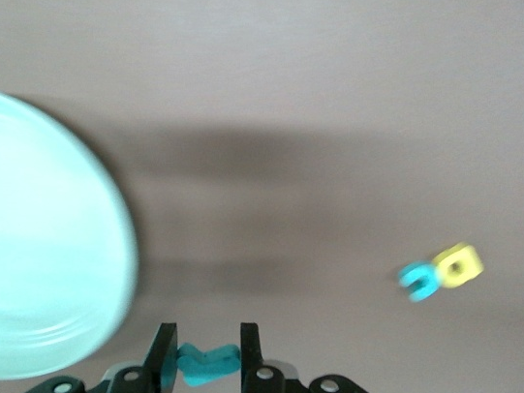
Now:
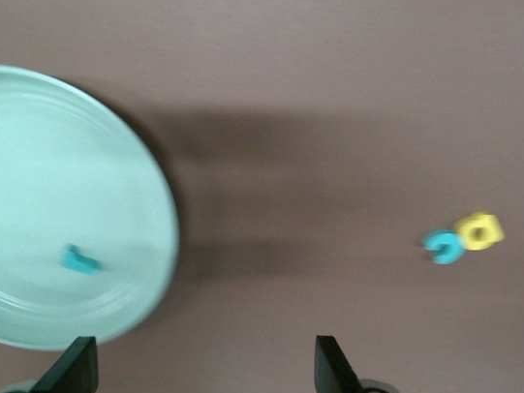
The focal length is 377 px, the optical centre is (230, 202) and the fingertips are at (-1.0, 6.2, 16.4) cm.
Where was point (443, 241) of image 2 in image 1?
[420, 275]
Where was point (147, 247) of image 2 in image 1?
[104, 266]
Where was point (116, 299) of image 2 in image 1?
[77, 321]
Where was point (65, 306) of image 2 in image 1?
[20, 330]
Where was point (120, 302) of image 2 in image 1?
[80, 324]
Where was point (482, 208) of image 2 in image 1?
[467, 240]
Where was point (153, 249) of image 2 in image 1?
[110, 268]
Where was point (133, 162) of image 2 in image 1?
[88, 178]
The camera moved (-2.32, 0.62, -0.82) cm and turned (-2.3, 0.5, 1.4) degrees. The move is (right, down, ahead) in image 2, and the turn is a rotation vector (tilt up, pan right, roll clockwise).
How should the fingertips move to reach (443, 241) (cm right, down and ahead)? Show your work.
Same point in image 1: (420, 275)
Lens distortion: small
With the camera's turn undone = (420, 275) rotated by (2.3, -0.5, -1.4) degrees = (416, 255)
Shift in x = 416 - 443 = -27 px
Pixels from centre = 416 - 230 = 186 px
Depth = (focal length * move right - pixels from centre * move ahead) / shift = (377 * (-2.32) - 186 * (-0.82)) / (-27) = (-874.64 - (-152.52)) / (-27) = -722.12 / (-27) = 26.7 cm
Right of the camera = (x - centre x) * depth / focal length = (443 - 230) * 26.7 / 377 = 15.1 cm
Down from the camera = (y - centre y) * depth / focal length = (241 - 202) * 26.7 / 377 = 2.8 cm
Offset = (right, down, depth) - fingertips = (15.1, 2.8, 26.7) - (-1.0, 6.2, 16.4) = (16.1, -3.4, 10.3) cm
Would closing now pinch that exact spot? no
